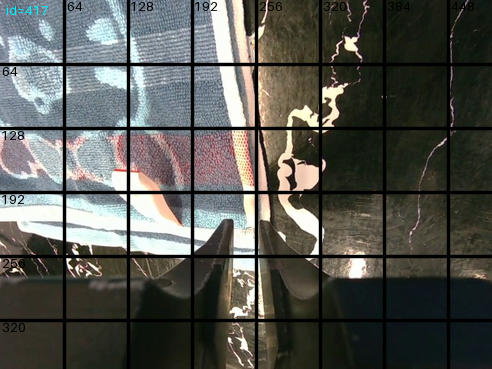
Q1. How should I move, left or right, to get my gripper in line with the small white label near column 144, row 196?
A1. left

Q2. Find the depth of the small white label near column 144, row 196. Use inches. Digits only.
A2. 6.5

